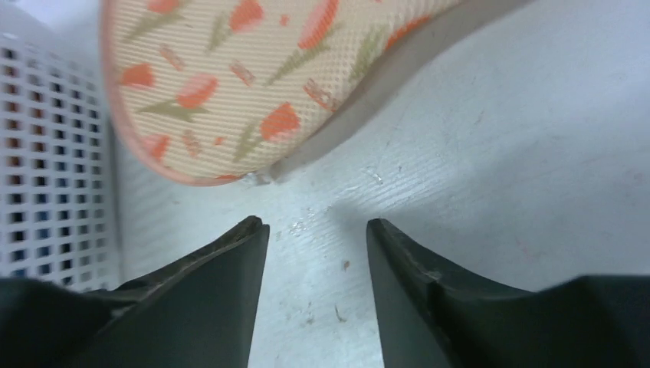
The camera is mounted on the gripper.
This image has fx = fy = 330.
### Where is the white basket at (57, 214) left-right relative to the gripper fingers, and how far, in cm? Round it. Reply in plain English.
The left/right displacement of the white basket at (57, 214) relative to the tool tip is 16 cm to the left.

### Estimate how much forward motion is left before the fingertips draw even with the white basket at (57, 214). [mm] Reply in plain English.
Measured along the approach axis, the fingertips are short of the white basket at (57, 214) by 34 mm.

